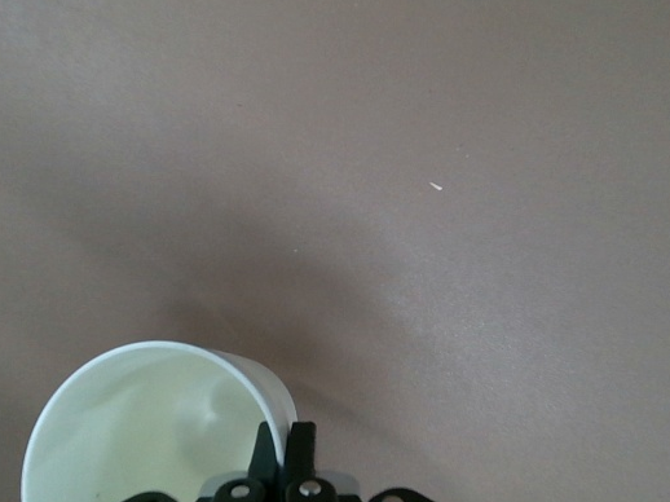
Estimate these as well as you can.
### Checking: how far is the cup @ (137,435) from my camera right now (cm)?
18.7 cm

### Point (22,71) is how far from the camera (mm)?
251 mm

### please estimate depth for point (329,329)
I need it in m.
0.236 m

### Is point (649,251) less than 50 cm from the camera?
Yes

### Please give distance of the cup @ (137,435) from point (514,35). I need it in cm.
24.3 cm

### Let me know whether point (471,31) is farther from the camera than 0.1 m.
Yes

